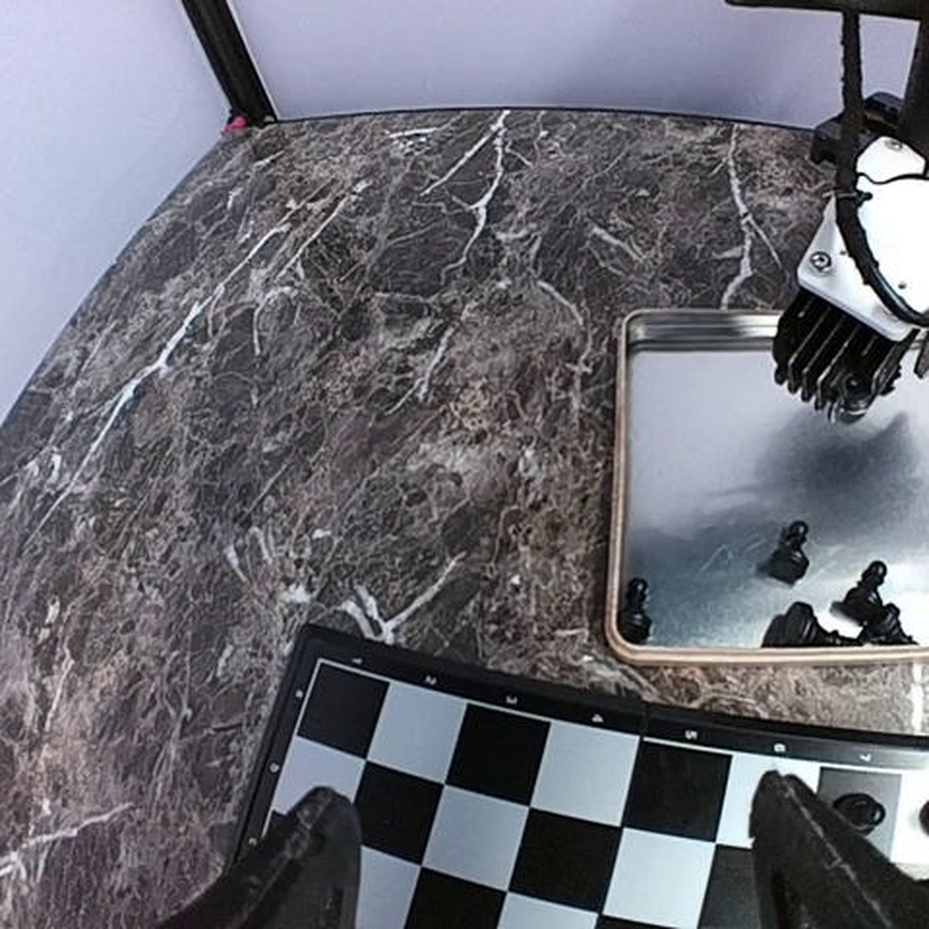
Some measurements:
how far is the tray at column 722, row 459 in front of gripper along the direction its pointing
[cm] Round it. Leave out the unit. 20
Is the gripper to the left of the tray at column 722, row 459 in the image? Answer yes or no. Yes
